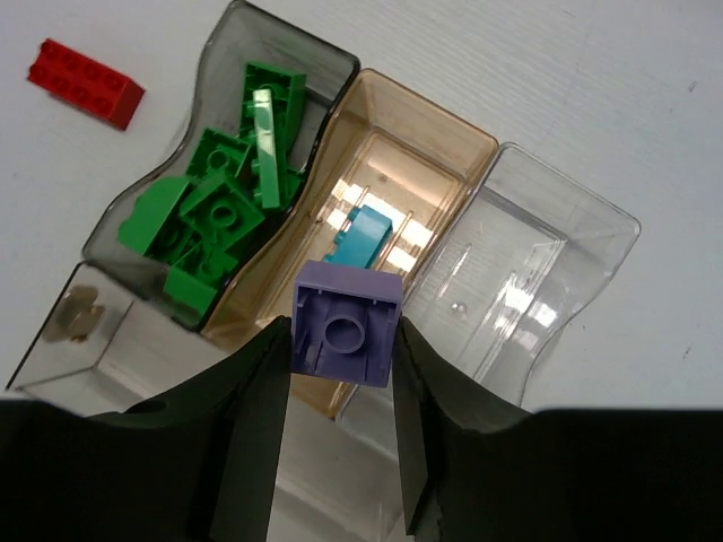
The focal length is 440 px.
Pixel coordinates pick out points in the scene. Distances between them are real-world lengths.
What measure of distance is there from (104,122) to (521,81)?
10.95 inches

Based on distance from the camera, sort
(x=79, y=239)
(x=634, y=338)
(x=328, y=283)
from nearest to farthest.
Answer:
1. (x=328, y=283)
2. (x=634, y=338)
3. (x=79, y=239)

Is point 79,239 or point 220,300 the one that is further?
point 79,239

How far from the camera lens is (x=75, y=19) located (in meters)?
0.30

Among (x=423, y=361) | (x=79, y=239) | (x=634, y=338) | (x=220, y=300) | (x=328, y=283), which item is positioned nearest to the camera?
(x=423, y=361)

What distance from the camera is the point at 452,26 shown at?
0.931 feet

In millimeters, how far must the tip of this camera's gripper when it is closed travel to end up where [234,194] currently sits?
122

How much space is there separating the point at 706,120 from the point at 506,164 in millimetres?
161

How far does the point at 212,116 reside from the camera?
10.17 inches

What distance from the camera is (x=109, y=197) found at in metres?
0.30

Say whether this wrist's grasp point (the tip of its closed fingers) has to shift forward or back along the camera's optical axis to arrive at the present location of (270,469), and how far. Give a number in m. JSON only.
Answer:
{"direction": "back", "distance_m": 0.041}

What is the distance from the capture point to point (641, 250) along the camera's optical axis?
0.27m

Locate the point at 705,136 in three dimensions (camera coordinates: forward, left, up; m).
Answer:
(0.271, -0.213, 0.088)

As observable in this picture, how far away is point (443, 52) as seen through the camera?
0.28m

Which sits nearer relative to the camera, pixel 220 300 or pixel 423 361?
pixel 423 361

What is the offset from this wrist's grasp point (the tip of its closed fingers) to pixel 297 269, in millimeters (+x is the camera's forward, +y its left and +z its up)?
(135, 35, 22)

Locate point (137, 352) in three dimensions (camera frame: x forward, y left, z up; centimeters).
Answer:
(29.2, 14.9, -5.0)

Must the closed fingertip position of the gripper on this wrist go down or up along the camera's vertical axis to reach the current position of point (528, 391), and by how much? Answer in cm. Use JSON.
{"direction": "down", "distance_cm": 5.4}

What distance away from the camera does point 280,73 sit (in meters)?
0.25

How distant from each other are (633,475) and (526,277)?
0.26m

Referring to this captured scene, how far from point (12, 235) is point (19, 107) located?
0.09 meters

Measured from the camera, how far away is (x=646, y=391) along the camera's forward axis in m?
0.27

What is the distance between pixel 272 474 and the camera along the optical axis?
111mm

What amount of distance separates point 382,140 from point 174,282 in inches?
6.02

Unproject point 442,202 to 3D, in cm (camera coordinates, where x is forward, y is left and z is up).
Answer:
(28.0, -5.1, 4.7)

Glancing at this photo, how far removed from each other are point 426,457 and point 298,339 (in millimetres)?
74

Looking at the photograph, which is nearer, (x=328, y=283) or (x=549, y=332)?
(x=328, y=283)
